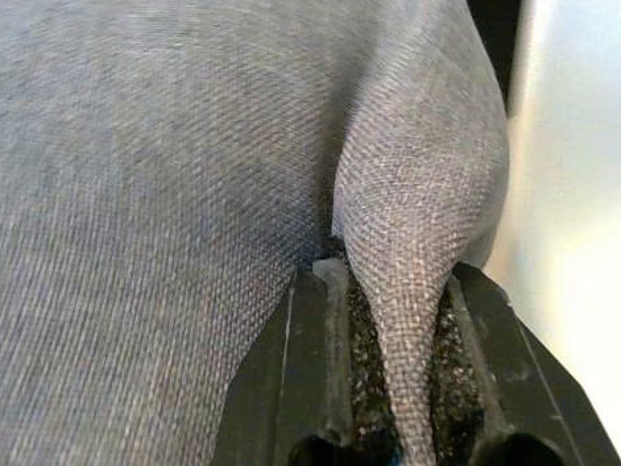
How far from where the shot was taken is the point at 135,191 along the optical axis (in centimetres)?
9.3

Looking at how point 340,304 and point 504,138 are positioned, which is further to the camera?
point 504,138

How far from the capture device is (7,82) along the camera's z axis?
4.04 inches

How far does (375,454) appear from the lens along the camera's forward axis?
62 millimetres

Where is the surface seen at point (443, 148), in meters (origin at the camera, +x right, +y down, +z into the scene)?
(0.024, -0.015, 0.094)

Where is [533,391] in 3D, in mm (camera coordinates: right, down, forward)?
(26, 18, 62)

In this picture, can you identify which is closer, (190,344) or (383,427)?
(383,427)

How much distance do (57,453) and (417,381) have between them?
5.0 centimetres

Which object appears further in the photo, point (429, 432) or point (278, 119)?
point (278, 119)

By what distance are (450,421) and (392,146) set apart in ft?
0.157

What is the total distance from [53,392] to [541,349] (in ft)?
0.221

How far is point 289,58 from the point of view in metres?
0.108

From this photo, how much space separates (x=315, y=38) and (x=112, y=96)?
4.3 centimetres

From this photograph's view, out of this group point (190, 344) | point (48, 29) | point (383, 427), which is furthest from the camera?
point (48, 29)

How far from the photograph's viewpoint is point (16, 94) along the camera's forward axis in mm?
101

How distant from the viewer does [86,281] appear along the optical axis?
87 millimetres

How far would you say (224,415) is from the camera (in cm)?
6.3

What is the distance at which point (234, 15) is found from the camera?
11.1 centimetres

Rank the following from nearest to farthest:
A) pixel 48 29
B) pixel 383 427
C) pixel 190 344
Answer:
pixel 383 427, pixel 190 344, pixel 48 29

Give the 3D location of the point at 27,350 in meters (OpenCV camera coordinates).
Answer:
(-0.042, 0.018, 0.081)

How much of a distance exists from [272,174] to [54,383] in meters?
0.049

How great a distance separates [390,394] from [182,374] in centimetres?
3.3

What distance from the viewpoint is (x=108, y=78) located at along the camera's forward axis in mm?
102
